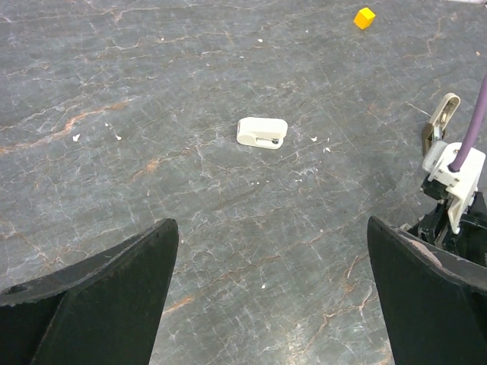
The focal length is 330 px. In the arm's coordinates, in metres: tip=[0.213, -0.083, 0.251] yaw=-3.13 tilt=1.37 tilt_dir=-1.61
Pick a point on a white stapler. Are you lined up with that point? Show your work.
White stapler: at (259, 131)
Spot straight below the gripper: (220, 300)
Gap right in the image ≈ 0.034 m
Gap up in the image ≈ 0.210 m
Image right, in the arm's axes = (cos(yaw), sin(yaw)) = (cos(-3.13), sin(-3.13)) = (-1.000, -0.012)
Image up, in the arm's axes = (-sin(yaw), cos(yaw)) = (0.012, -1.000)
Move = gap right · image right + gap up · image up = 0.034 · (-1.000, -0.012) + 0.210 · (0.012, -1.000) = (-0.031, -0.210) m
New position = tip + move = (0.213, -0.083) + (-0.031, -0.210) = (0.182, -0.293) m
Distance to move = √((-0.031)² + (-0.210)²) = 0.212 m
Lined up (within 0.02 m)? 0.212 ≥ 0.02, so no
